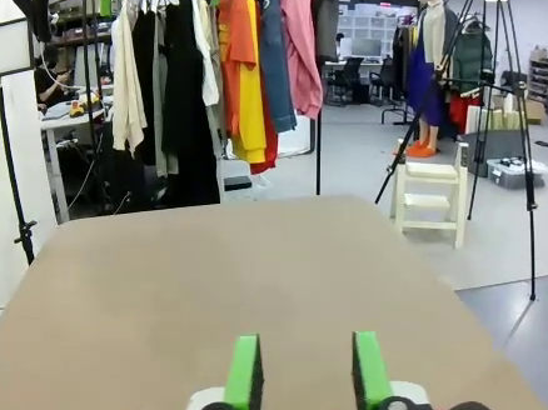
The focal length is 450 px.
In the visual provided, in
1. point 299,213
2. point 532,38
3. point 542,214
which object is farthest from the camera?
point 532,38

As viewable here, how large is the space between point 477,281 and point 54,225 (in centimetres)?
216.9

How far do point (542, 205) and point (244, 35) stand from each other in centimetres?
287.3

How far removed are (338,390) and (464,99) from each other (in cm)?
411.3

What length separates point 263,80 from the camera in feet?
5.642

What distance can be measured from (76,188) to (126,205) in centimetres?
61.4

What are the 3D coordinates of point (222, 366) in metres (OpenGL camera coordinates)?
(-0.054, -0.165, -0.443)

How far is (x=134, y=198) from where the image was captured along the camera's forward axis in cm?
296.8

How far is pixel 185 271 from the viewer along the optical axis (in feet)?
2.070

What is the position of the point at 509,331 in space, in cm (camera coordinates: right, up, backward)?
(109.4, -58.2, -185.8)

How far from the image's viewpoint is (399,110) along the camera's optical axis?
6.058 metres

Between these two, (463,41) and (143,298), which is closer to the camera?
(143,298)

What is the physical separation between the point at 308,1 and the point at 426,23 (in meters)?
2.540

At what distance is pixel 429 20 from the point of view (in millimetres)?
3764

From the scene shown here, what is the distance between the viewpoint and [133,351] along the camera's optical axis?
0.467 meters

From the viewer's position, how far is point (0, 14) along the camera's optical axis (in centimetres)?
135.3

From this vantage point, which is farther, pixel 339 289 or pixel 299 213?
pixel 299 213

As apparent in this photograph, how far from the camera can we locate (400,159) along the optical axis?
2.504m

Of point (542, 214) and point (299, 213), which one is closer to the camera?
point (299, 213)

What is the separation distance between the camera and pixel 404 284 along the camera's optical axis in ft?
1.869

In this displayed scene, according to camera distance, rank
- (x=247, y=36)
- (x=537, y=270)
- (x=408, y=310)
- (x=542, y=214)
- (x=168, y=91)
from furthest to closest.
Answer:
(x=542, y=214) > (x=537, y=270) > (x=168, y=91) > (x=247, y=36) > (x=408, y=310)

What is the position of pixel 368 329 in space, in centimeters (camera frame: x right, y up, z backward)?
(10.5, -13.9, -48.7)

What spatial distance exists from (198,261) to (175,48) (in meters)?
1.274
